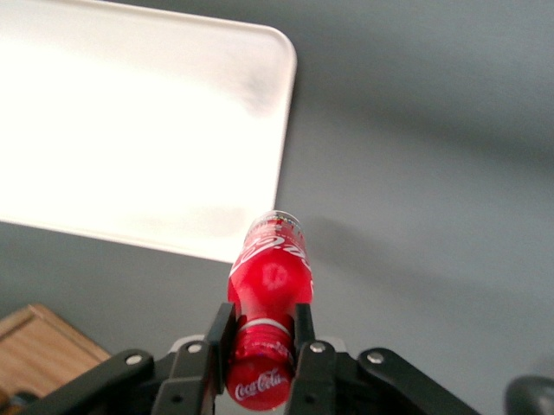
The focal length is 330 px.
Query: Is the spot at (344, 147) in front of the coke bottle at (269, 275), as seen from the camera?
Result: No
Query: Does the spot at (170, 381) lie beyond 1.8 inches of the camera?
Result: Yes
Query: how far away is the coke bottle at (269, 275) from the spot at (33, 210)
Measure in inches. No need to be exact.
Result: Just about 15 inches.
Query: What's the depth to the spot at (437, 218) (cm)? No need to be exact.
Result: Maybe 38 centimetres.
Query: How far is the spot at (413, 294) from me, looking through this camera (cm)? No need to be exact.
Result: The spot at (413, 294) sits about 41 centimetres away.
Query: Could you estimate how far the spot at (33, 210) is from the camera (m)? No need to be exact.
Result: The camera is 0.41 metres from the spot at (33, 210).
